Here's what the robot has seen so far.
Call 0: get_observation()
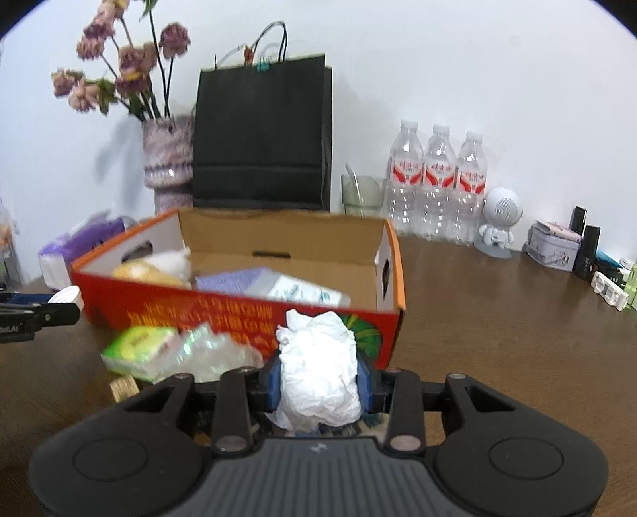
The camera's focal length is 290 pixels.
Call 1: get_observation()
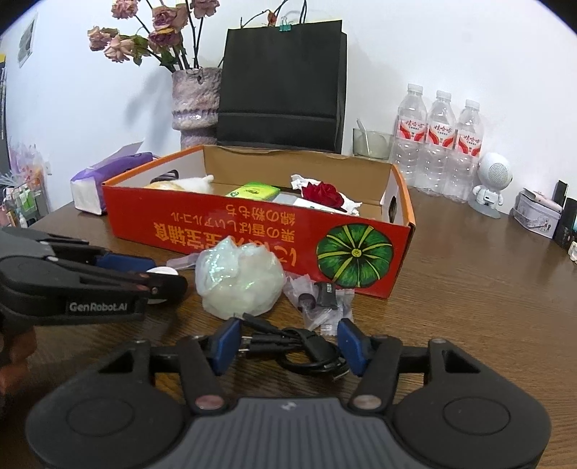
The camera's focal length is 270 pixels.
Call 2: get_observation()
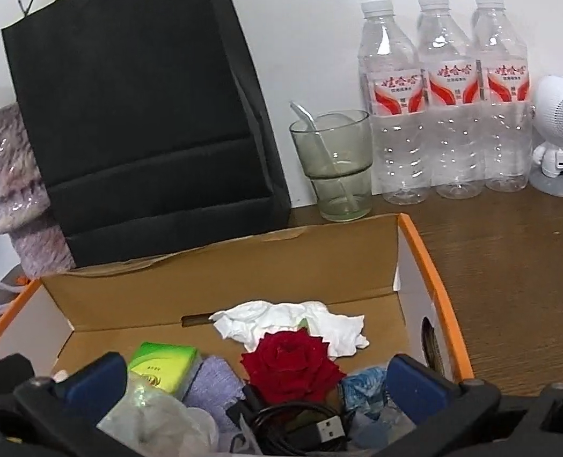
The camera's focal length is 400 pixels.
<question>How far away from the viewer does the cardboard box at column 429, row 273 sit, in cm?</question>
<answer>Approximately 21.0 cm.</answer>
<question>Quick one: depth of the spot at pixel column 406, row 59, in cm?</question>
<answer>Approximately 37.3 cm.</answer>
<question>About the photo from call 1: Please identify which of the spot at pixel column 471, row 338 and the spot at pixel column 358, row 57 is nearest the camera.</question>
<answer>The spot at pixel column 471, row 338.</answer>
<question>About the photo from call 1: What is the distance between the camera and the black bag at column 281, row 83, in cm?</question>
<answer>Approximately 43.9 cm.</answer>
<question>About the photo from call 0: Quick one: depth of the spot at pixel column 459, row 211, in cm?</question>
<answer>Approximately 51.5 cm.</answer>
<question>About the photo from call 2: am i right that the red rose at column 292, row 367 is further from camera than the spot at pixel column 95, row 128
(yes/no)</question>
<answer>No.</answer>
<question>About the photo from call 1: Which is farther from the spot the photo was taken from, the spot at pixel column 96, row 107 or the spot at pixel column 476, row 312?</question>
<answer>The spot at pixel column 96, row 107.</answer>
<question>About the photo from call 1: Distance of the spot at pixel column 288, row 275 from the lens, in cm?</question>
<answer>Approximately 23.1 cm.</answer>
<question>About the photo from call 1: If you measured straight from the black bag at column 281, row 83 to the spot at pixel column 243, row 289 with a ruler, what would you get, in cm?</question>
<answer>Approximately 45.1 cm.</answer>
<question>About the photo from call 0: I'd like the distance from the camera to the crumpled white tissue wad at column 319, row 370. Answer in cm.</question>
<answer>Approximately 11.1 cm.</answer>
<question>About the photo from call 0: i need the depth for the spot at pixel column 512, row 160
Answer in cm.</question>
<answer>Approximately 47.8 cm.</answer>
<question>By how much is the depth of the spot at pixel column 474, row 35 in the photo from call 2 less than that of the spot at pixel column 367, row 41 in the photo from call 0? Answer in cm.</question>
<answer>6.2 cm.</answer>
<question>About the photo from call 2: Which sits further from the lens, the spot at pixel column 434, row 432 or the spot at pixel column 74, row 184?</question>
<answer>The spot at pixel column 74, row 184.</answer>
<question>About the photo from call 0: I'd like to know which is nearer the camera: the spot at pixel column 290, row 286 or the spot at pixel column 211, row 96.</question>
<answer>The spot at pixel column 290, row 286.</answer>
